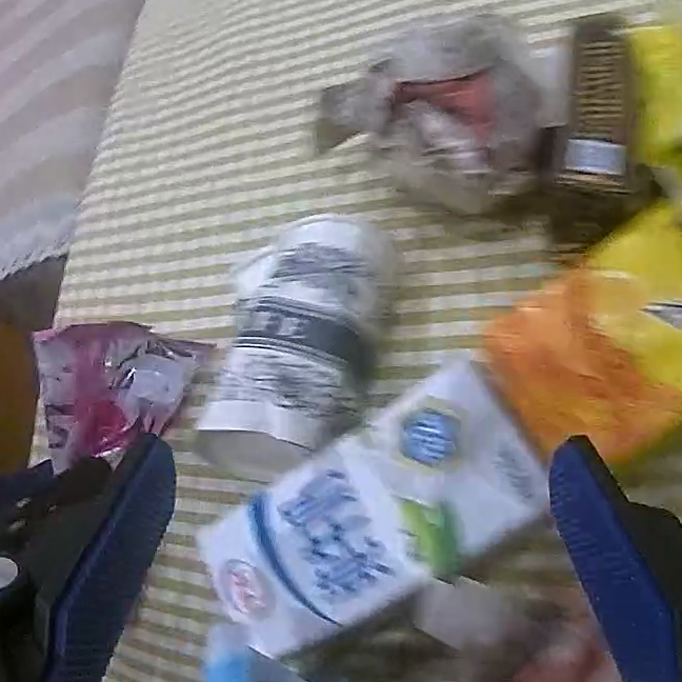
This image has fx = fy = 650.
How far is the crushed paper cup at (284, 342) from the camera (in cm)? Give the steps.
Physical size ≈ 5.0 cm
Edge pixels: (233, 328), (376, 368)
Apparent size = √((376 - 233)² + (368 - 328)²) = 148 px
Depth = focal length · physical size / apparent size = 650 · 5.0 / 148 = 22.0 cm
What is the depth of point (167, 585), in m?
0.244
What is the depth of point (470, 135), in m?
0.208
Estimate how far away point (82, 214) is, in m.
0.361
